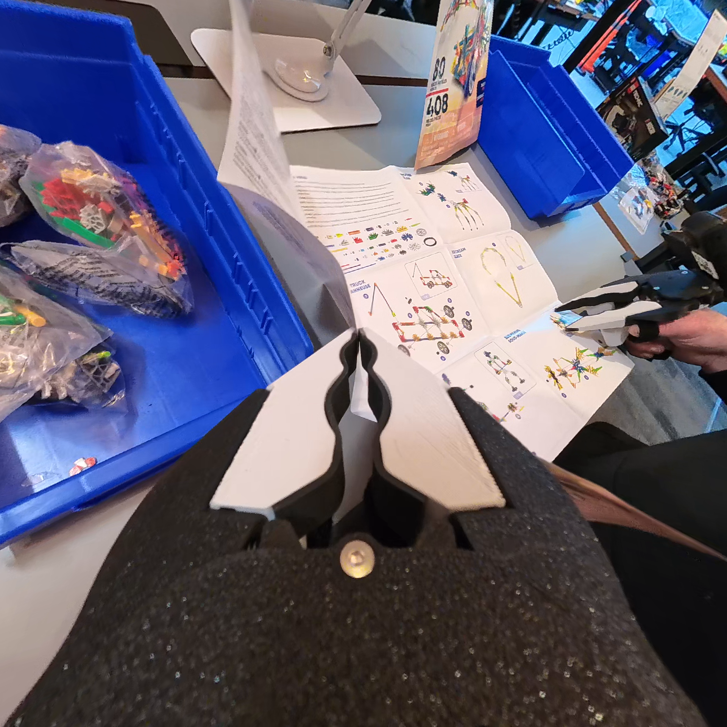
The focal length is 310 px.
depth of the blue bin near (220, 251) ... 9.5 in
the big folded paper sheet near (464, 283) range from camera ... 16.4 in
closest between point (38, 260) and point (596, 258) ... point (38, 260)
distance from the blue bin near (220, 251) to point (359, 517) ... 9.7 in
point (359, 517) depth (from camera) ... 10.2 in
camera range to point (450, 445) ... 3.0 in
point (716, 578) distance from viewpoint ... 7.7 in
